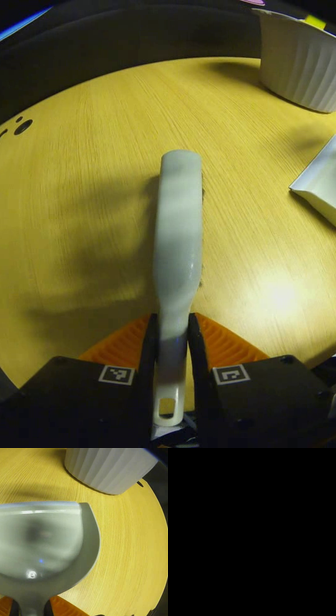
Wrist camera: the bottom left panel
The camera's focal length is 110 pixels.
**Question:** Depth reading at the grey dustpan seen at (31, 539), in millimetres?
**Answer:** 147 millimetres

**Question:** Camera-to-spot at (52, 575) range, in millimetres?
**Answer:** 141 millimetres

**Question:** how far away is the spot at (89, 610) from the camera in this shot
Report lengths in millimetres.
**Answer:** 159 millimetres

